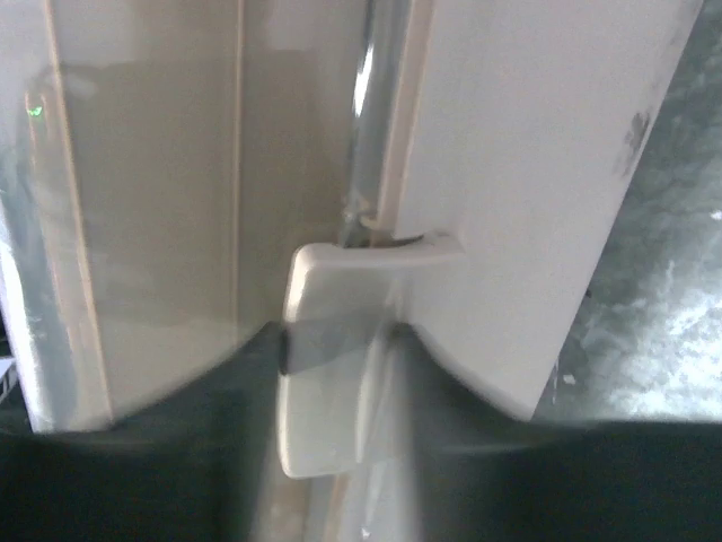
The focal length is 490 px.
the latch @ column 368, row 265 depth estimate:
11.8 centimeters
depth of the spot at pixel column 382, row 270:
12.0 centimeters
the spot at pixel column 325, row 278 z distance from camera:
11.5 centimeters
